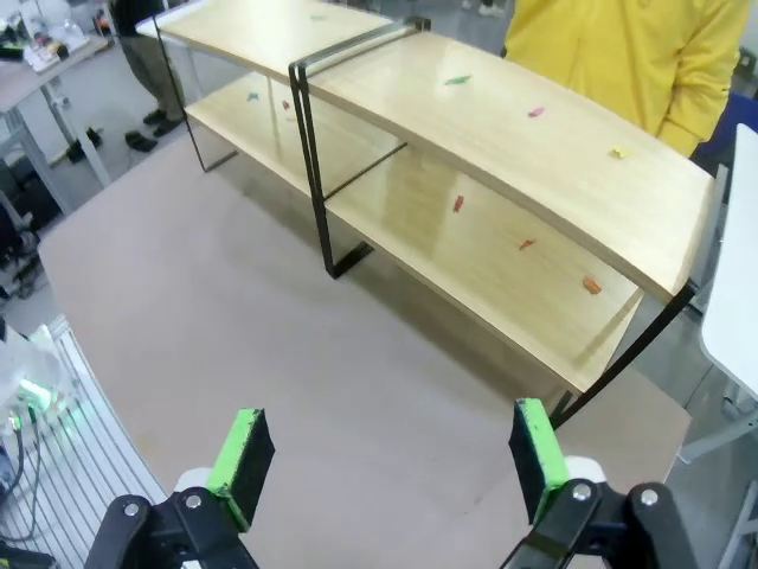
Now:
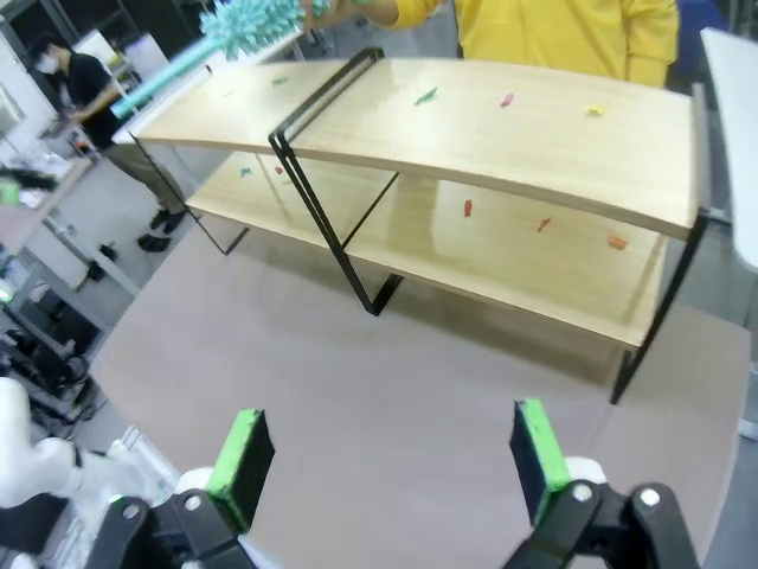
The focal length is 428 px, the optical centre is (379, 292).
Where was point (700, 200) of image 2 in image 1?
[692, 273]
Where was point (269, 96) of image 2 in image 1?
[303, 29]
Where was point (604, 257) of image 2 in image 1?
[575, 296]
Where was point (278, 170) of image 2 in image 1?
[286, 104]
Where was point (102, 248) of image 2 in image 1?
[89, 131]
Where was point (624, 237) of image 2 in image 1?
[600, 284]
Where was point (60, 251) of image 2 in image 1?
[49, 123]
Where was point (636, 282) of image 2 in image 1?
[598, 330]
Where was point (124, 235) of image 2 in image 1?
[115, 125]
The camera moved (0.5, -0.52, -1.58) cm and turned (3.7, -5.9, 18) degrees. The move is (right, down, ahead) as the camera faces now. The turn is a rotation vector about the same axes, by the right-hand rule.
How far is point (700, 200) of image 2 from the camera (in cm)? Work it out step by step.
Same point in image 1: (692, 273)
Lens distortion: too large to triangulate
Depth ≈ 24.1 cm
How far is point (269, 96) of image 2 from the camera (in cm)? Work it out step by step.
Same point in image 1: (303, 29)
Lens distortion: too large to triangulate
Depth ≈ 53.8 cm
